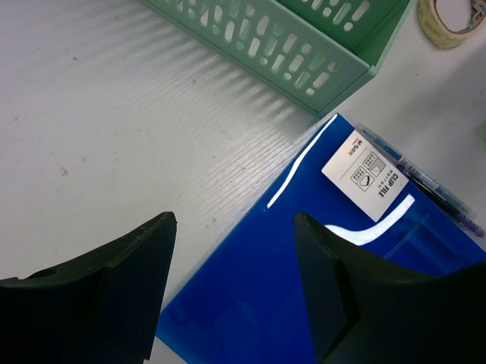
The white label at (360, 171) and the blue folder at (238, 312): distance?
16.1 cm
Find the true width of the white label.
6.9 cm
